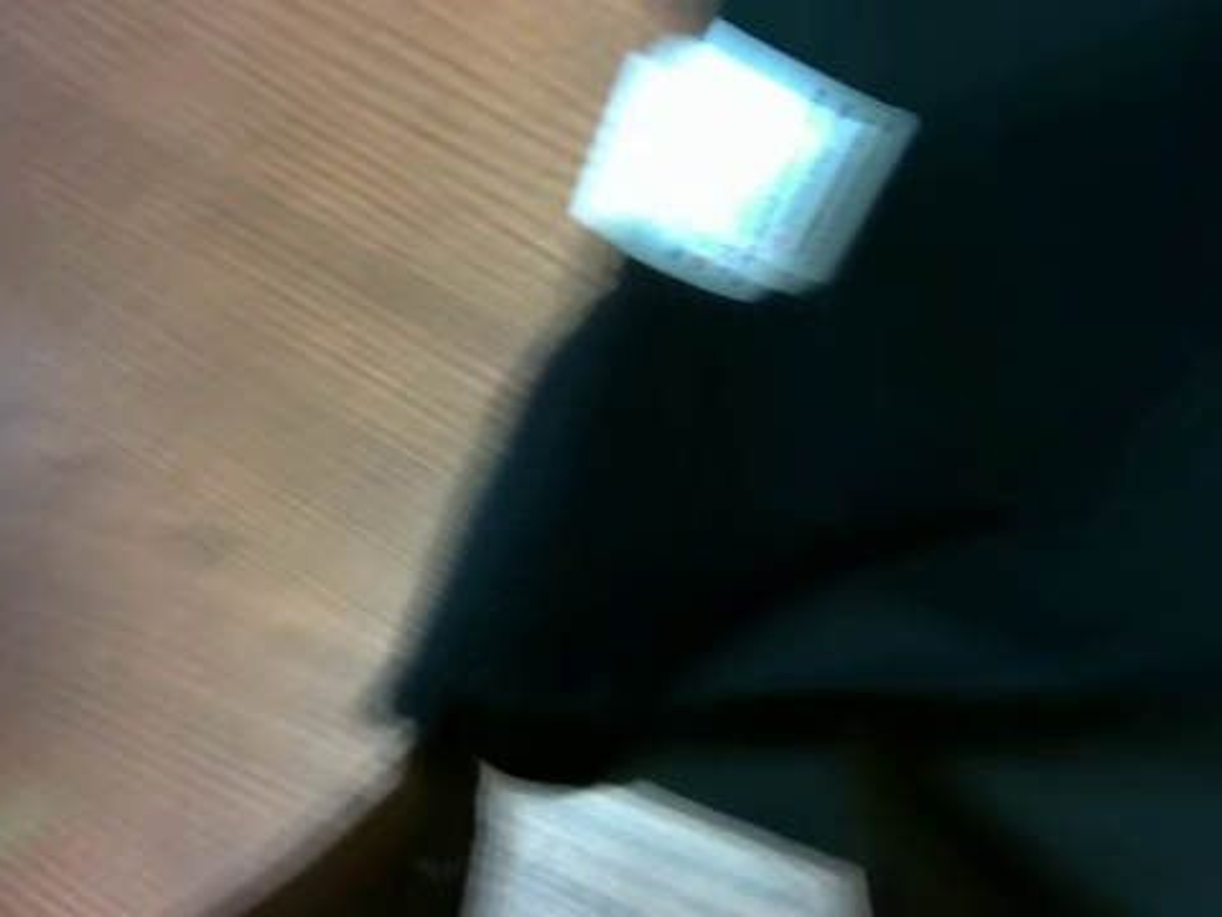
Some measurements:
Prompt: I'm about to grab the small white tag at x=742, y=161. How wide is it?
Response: 6 cm

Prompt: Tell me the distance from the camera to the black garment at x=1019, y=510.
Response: 18 cm

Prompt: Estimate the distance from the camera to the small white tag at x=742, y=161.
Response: 17 cm

